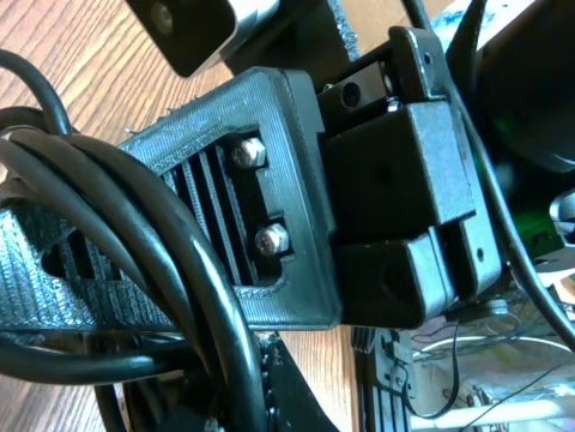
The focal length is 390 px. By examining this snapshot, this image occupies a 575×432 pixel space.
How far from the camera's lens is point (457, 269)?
0.089 metres

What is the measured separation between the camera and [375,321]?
0.091m

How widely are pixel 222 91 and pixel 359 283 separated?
54 millimetres

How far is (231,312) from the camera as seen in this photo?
6.3 cm

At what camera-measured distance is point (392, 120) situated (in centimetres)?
8.7

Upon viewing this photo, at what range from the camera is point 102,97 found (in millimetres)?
332

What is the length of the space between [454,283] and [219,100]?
6.7cm

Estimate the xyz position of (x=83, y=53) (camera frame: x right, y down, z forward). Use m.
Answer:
(-0.186, -0.148, 0.338)

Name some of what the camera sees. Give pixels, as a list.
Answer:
- cables [149,228]

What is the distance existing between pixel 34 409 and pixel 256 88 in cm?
22.6

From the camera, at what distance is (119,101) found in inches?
13.57

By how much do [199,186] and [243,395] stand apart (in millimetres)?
47

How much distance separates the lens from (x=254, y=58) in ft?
0.436

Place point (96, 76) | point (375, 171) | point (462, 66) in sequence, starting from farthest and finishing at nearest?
point (96, 76) → point (462, 66) → point (375, 171)

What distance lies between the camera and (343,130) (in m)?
0.105

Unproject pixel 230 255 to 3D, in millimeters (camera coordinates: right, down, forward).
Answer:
(-14, 9, 93)

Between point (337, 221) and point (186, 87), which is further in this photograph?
point (186, 87)
